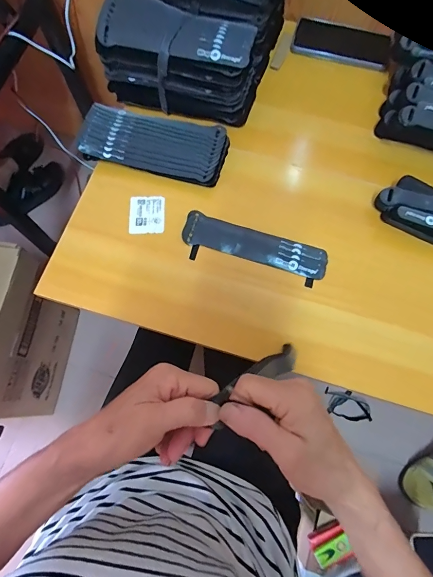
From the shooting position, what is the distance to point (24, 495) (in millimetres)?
250

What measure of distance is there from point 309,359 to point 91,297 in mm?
289

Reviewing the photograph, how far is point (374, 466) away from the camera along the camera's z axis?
2.744 ft

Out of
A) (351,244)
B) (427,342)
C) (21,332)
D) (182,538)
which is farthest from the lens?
(21,332)

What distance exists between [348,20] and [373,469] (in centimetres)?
94.4

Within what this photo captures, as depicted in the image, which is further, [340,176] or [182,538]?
[340,176]

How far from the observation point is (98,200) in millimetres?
495

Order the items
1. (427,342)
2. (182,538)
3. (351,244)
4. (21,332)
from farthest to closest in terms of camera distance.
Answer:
(21,332) > (351,244) > (427,342) > (182,538)

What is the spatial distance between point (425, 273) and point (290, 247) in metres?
0.191

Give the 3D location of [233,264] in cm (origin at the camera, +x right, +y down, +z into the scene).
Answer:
(2.3, -3.2, 46.8)

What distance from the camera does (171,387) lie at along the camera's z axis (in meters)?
0.252

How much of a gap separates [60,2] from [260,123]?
1.599 ft

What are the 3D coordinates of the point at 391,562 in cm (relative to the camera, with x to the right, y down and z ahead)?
(12.1, 19.0, 23.9)

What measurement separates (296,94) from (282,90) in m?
0.024

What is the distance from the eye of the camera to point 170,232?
1.589 feet

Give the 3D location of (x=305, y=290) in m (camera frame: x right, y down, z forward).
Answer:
(0.118, 0.003, 0.458)

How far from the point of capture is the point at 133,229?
1.583ft

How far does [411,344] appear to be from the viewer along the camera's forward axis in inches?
17.57

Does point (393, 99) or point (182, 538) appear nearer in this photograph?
point (182, 538)

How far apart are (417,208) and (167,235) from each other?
338 mm

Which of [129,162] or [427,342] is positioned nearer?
[427,342]

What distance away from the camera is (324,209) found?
0.512m

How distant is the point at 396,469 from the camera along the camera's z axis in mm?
829
